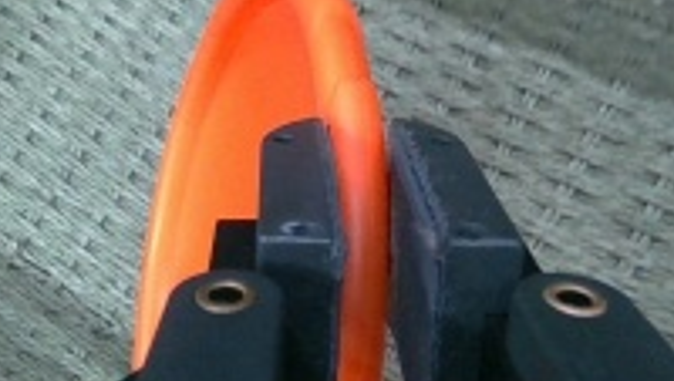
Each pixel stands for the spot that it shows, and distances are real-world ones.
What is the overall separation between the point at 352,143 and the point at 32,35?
268mm

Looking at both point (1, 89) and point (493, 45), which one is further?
point (1, 89)

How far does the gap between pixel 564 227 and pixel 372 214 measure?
17.7 centimetres

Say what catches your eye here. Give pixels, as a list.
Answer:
- orange plate [244, 109]

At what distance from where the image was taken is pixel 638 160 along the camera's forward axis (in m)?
0.258

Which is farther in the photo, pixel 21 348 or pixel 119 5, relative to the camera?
pixel 119 5

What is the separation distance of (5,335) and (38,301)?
0.71 inches

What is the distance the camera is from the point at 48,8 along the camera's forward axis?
32.1 centimetres

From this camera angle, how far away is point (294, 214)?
3.21 inches

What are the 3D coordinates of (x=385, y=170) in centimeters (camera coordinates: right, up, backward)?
(0.6, 0.3, -10.0)

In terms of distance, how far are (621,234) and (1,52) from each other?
0.877ft

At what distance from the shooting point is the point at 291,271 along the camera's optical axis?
0.077 m

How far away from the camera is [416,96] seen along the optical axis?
278 millimetres

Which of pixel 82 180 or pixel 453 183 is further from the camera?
pixel 82 180

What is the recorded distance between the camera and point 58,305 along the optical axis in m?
0.281

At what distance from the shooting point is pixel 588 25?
0.273 metres

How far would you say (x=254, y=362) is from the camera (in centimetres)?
6.3

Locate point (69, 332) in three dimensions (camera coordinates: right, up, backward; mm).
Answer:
(-102, -54, -277)
